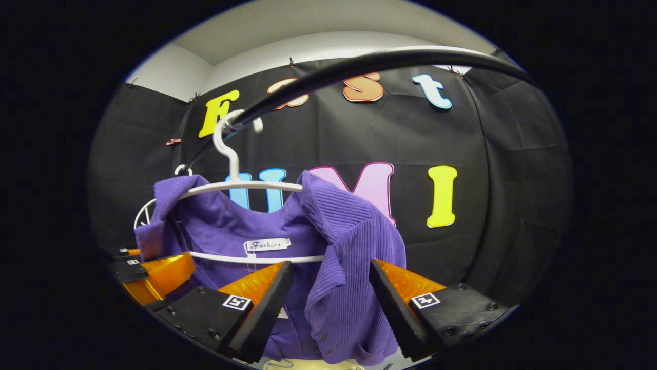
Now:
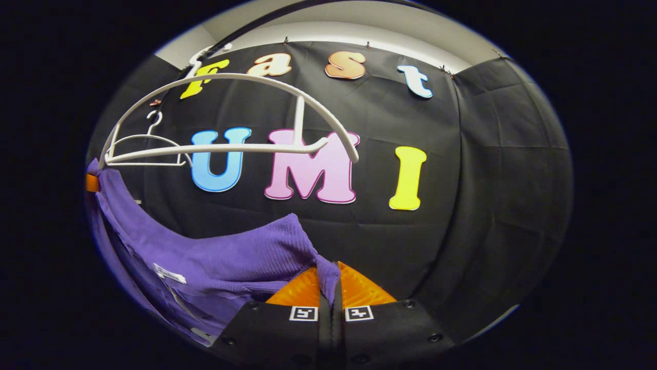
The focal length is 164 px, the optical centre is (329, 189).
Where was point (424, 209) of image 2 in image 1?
[458, 222]
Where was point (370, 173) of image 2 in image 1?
[407, 199]
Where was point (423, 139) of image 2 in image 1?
[451, 153]
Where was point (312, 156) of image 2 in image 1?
[351, 191]
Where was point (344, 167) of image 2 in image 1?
[382, 198]
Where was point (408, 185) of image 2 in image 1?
[443, 203]
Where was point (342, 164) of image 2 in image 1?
[381, 195]
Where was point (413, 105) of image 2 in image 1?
[436, 118]
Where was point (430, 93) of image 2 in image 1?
[449, 103]
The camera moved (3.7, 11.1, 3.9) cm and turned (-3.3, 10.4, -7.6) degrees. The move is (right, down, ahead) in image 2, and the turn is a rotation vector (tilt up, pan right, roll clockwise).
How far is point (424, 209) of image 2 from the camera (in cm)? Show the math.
In image 1: (458, 222)
Lens distortion: too large to triangulate
Estimated depth ≈ 65.5 cm
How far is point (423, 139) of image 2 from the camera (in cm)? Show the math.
In image 1: (451, 153)
Lens distortion: too large to triangulate
Estimated depth ≈ 63.7 cm
